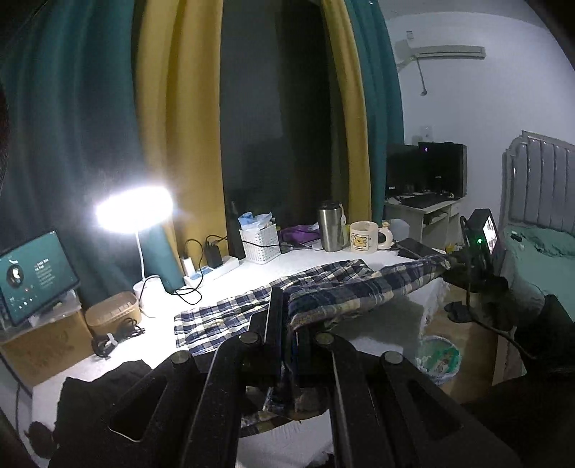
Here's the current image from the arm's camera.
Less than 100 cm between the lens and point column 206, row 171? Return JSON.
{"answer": true}
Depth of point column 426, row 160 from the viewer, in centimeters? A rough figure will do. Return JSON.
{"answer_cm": 150}
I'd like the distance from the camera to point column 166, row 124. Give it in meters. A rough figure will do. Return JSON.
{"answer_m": 0.47}
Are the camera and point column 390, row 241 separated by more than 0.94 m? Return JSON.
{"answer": false}
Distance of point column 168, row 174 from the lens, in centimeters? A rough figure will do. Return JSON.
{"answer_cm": 52}
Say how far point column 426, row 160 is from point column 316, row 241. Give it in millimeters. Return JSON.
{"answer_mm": 1449}
